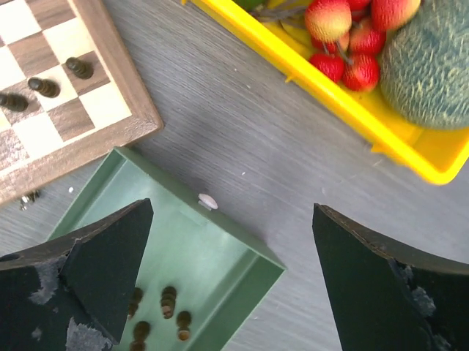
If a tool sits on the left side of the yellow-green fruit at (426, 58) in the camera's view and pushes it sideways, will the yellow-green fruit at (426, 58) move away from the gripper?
yes
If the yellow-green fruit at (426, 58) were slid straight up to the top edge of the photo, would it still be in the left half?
no
